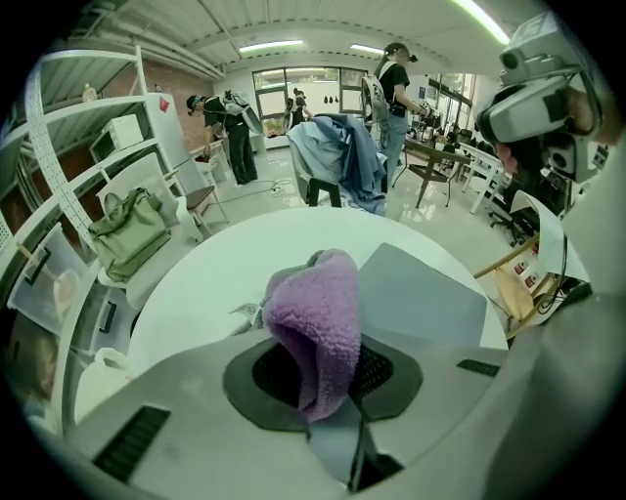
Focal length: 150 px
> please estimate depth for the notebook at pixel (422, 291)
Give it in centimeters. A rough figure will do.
13
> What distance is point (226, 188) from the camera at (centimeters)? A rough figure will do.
211
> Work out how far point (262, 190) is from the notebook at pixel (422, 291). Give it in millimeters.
2140
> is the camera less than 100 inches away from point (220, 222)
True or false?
true
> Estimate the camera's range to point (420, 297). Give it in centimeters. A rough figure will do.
13
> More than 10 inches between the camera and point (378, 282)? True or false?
false
